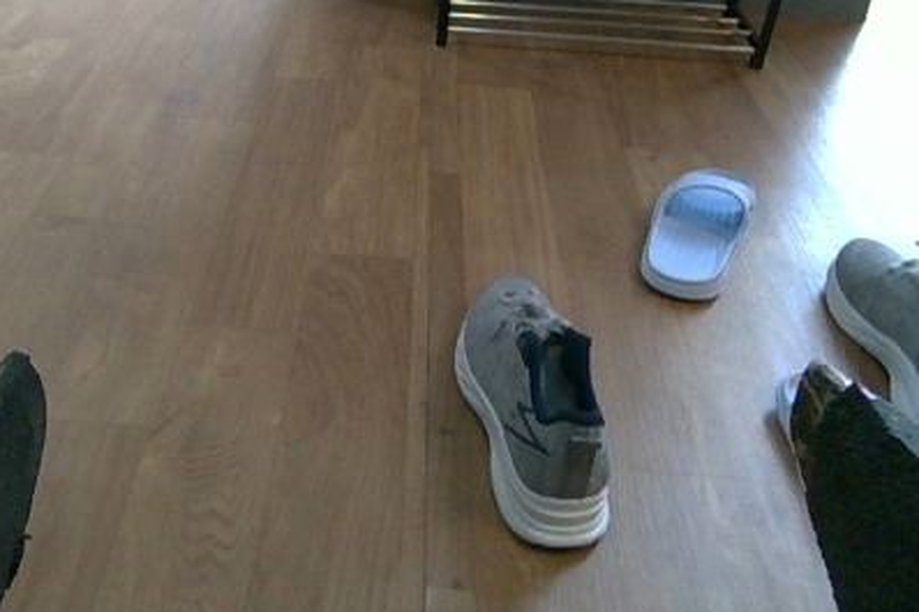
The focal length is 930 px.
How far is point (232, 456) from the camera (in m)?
0.730
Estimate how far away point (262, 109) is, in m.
1.235
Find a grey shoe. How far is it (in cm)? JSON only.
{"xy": [525, 382], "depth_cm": 67.9}
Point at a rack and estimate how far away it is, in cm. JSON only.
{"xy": [469, 8], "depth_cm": 153.5}
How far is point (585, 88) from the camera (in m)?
1.282
